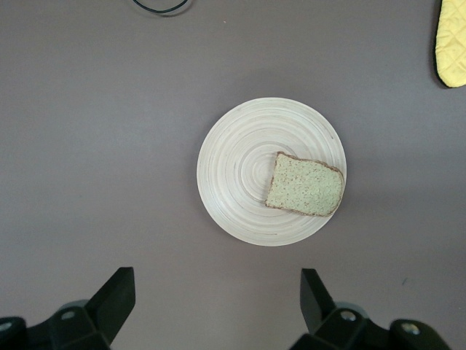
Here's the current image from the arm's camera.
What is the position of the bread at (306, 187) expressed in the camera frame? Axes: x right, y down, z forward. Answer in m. (0.144, 0.019, 0.567)
